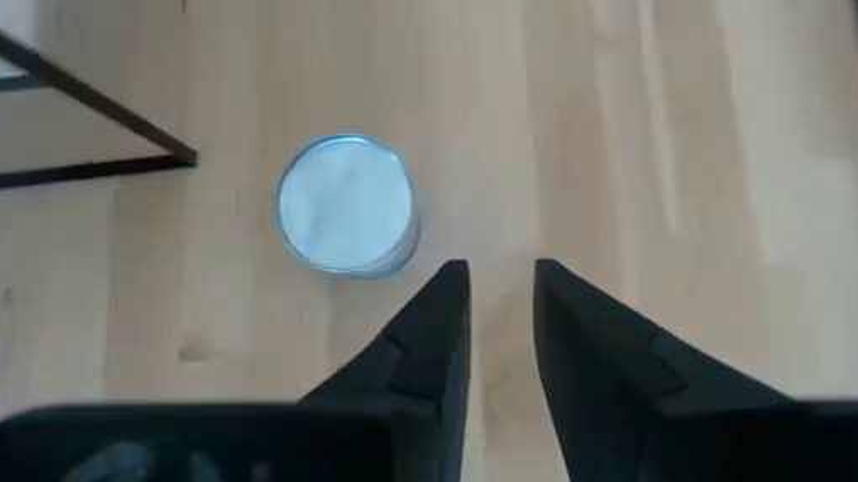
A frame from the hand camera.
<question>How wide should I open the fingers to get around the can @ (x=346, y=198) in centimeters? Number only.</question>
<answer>6.7</answer>
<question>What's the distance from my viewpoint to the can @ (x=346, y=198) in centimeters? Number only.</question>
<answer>27.0</answer>
